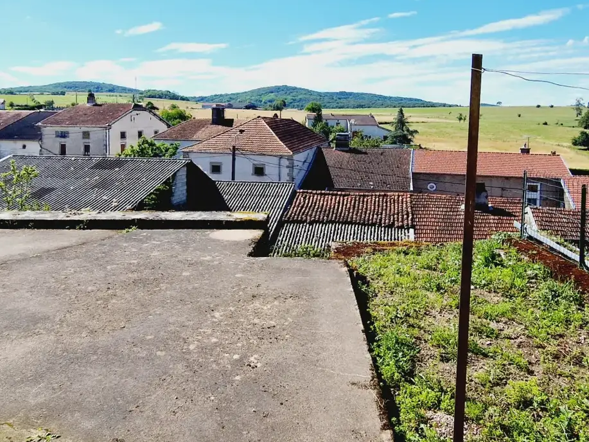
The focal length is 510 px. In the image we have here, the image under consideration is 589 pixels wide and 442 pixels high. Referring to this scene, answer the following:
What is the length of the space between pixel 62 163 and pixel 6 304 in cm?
1566

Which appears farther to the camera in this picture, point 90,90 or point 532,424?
point 90,90

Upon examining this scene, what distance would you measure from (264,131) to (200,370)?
2497 centimetres

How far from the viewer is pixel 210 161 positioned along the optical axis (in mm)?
27233

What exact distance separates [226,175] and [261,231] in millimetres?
21530

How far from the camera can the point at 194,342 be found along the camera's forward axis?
11.1ft

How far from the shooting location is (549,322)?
399 centimetres

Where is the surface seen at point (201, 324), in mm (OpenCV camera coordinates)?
(-602, 649, 3638)

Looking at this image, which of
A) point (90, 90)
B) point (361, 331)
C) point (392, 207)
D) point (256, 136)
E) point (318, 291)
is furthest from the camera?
point (90, 90)

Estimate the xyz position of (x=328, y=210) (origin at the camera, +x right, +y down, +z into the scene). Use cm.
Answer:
(94, -39, 1316)

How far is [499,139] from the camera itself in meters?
51.0

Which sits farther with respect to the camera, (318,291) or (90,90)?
(90,90)

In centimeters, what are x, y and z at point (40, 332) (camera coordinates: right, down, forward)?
(-158, 65, 352)

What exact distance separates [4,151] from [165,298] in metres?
46.6

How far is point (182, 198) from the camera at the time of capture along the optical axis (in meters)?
18.2

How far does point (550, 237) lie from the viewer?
6823mm

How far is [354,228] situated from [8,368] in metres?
9.70

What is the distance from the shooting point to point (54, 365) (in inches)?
122

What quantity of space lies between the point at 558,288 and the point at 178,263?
346 centimetres

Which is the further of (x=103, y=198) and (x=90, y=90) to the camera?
(x=90, y=90)

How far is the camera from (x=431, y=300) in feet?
14.5

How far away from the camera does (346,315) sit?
12.5ft

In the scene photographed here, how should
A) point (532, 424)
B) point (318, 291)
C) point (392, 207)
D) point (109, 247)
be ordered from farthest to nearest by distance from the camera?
point (392, 207)
point (109, 247)
point (318, 291)
point (532, 424)
